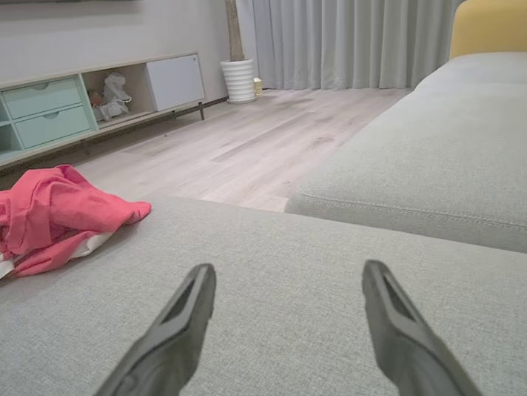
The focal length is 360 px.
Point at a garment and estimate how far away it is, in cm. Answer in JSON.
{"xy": [32, 227], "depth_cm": 39.4}
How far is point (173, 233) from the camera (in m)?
0.478
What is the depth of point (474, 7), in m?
2.318
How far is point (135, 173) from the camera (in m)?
1.968
